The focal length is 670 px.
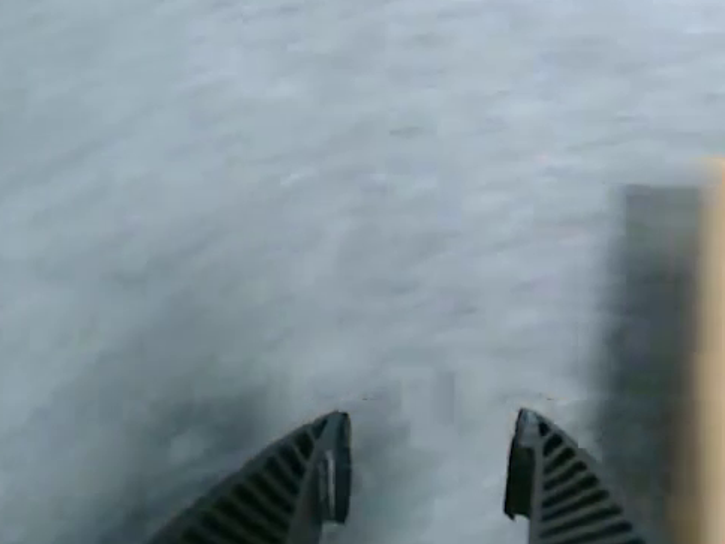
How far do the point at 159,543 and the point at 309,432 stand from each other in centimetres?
3.6

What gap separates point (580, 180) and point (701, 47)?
0.100m

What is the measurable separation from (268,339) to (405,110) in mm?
120

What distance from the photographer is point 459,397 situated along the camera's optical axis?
20.2cm

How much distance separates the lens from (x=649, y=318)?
0.213m

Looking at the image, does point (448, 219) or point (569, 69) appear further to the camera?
point (569, 69)

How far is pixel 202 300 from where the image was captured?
23.3cm

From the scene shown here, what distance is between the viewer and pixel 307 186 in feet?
0.861

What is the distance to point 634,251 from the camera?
230 millimetres

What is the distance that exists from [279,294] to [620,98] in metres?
0.163

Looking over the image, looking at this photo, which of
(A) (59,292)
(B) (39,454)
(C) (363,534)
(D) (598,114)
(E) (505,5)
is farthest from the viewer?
(E) (505,5)

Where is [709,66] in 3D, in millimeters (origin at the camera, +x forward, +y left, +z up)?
(285, -148, 87)

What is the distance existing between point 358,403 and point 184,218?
104 mm

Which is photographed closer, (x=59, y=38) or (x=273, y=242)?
(x=273, y=242)

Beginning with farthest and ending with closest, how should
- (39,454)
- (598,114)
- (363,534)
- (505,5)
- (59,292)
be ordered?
(505,5), (598,114), (59,292), (39,454), (363,534)

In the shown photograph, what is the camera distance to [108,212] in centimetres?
26.3

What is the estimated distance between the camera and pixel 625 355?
20.6cm

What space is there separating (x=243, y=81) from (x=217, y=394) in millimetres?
153

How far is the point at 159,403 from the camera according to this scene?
0.210 m

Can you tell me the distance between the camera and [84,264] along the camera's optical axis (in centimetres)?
24.8

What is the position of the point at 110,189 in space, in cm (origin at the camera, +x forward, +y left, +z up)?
(27.0, 9.7, 3.2)

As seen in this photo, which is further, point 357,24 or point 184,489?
point 357,24

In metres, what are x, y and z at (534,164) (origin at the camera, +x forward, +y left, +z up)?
(0.259, -0.066, 0.042)
